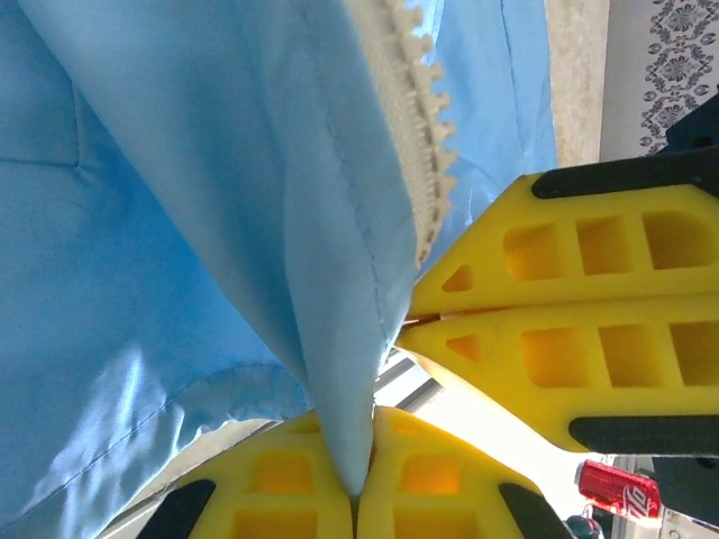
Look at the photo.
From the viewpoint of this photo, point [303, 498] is 2.4 inches away.
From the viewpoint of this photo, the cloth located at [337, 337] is 2.8 inches away.
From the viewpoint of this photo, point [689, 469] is 4.4 inches away.
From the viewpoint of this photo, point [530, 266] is 3.4 inches away.
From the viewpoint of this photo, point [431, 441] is 3.0 inches away.
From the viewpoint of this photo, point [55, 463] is 5.5 inches away.
